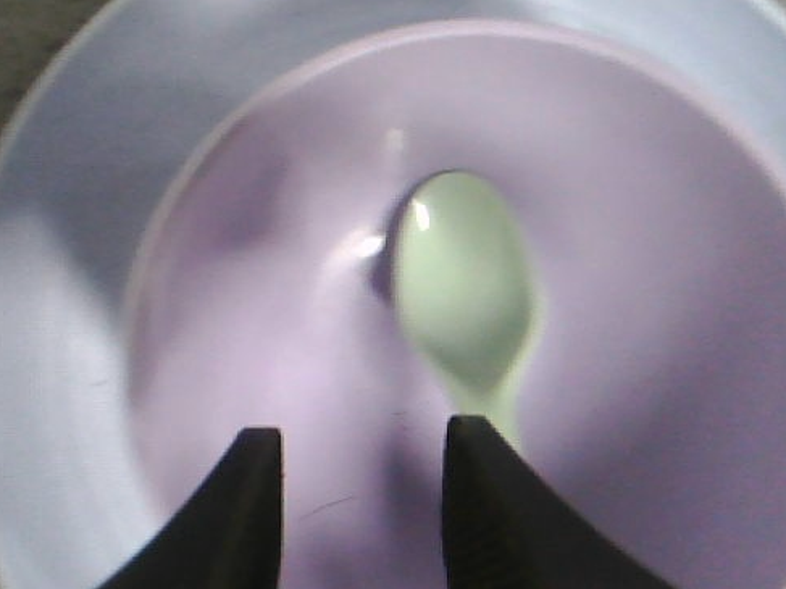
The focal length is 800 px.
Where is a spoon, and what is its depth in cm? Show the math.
Location: (467, 284)
Opposite edges: (406, 333), (538, 292)
Size in the image = √((538 − 406)² + (333 − 292)²) = 138 px
Actual size ≈ 3.4 cm
Distance = focal length × actual size / size in the image = 800 × 3.4 / 138 = 19.7 cm
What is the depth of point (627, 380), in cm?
18.5
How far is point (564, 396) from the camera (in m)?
0.192
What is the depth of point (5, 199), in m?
0.179
